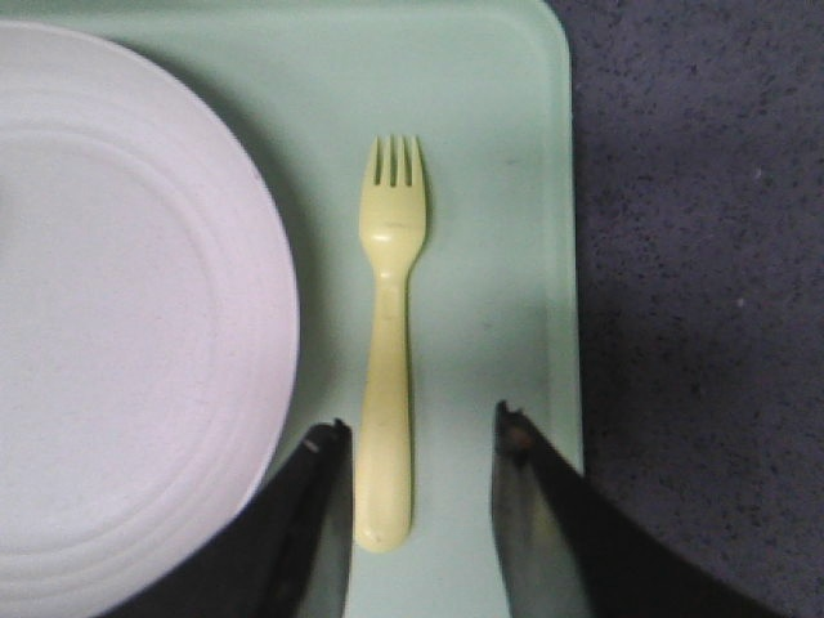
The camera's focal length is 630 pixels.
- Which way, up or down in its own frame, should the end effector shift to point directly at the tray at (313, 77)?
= up
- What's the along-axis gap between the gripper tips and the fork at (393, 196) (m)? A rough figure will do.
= 0.14
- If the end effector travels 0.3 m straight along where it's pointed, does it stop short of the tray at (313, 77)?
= no
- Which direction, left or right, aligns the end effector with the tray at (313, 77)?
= left
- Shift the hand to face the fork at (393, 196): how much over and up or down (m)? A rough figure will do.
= 0.01 left, then 0.02 up
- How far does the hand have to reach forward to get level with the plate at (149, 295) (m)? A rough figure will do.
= 0.13
